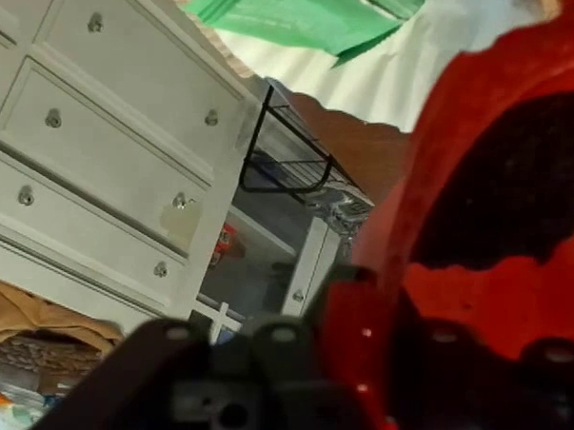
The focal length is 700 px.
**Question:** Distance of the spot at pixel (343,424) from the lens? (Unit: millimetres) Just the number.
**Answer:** 94

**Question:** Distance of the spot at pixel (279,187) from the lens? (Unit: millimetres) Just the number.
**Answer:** 2224

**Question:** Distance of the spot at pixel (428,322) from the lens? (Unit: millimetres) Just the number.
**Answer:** 135

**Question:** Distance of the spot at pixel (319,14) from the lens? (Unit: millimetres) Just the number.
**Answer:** 308

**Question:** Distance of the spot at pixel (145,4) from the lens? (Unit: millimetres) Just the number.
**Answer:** 1877

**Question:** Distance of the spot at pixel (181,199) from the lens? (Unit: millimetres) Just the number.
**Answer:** 2014

